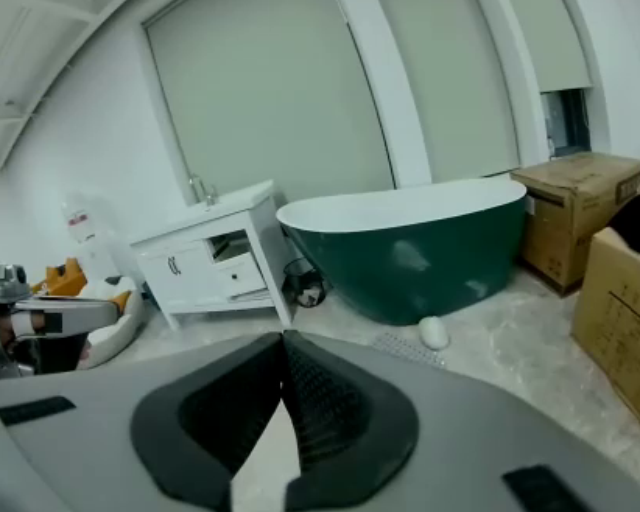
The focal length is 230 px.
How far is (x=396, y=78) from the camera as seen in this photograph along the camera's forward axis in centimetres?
114.6

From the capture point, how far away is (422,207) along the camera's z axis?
52.84 inches

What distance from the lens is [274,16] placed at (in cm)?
107.6

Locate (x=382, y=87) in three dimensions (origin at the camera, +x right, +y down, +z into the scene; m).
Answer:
(0.404, -0.976, 1.179)

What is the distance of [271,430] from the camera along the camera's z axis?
2.729ft

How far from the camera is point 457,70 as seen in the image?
3.828 ft

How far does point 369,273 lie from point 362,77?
1.26 metres

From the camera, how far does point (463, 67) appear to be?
1.15m

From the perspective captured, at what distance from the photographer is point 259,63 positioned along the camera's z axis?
123.7 cm

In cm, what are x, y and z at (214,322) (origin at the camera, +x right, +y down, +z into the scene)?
(-73.9, 49.9, 157.8)

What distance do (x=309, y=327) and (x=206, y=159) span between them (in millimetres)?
1418

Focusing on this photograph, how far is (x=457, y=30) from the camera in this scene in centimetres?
103.6

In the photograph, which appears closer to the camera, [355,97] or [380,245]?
[380,245]

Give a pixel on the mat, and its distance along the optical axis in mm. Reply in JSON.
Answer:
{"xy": [402, 346], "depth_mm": 1061}

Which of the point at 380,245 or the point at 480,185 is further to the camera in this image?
the point at 480,185

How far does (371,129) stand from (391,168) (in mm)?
301

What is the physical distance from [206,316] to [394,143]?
70.07 inches
